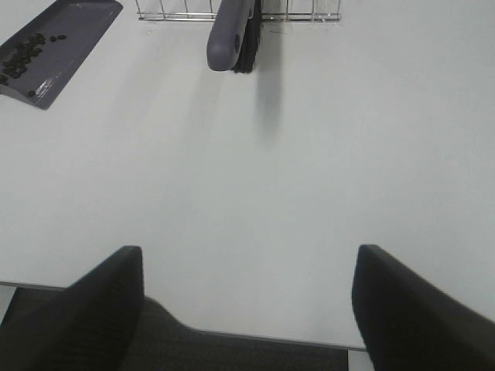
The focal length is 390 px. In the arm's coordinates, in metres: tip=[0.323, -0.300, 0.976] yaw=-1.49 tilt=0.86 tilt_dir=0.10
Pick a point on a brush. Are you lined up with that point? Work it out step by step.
Brush: pixel (233, 31)
Going straight down, the gripper lands at: (247, 344)
Error right in the image ≈ -0.012 m
Error up in the image ≈ 0.245 m
Image right, in the arm's axes = (cos(yaw), sin(yaw)) = (cos(-1.49), sin(-1.49)) = (0.081, -0.997)
Image up, in the arm's axes = (-sin(yaw), cos(yaw)) = (0.997, 0.081)
Move = error right × image right + error up × image up = -0.012 × (0.081, -0.997) + 0.245 × (0.997, 0.081) = (0.243, 0.032) m
Target = tip + move = (0.323, -0.300) + (0.243, 0.032) = (0.566, -0.268) m
Distance to move = √(0.243² + 0.032²) = 0.245 m
Lined up (within 0.02 m)? 0.245 ≥ 0.02, so no
